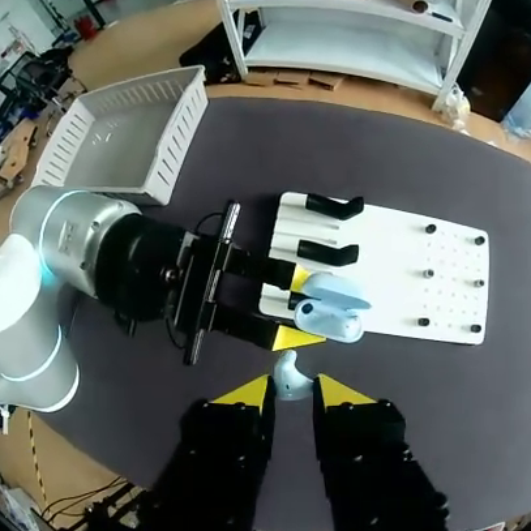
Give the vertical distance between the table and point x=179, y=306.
14.0 centimeters
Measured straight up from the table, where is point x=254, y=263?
13.5 centimeters
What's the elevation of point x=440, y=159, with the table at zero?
0.0 centimeters
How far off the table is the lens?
33.1 centimeters
